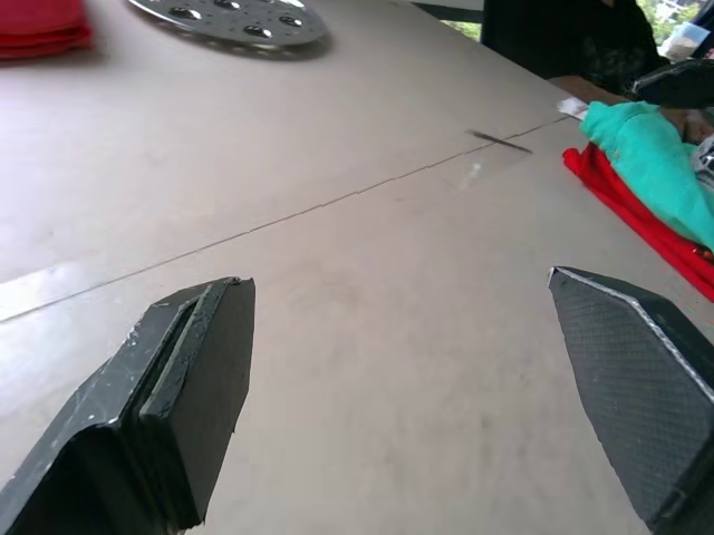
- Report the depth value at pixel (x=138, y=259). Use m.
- 0.201m.
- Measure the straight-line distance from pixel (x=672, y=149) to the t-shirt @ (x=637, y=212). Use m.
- 0.052m.
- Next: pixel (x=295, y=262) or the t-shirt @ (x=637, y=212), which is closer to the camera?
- Pixel (x=295, y=262).
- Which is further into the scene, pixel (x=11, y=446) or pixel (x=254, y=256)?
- Pixel (x=254, y=256).
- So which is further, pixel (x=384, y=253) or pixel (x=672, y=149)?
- Pixel (x=672, y=149).
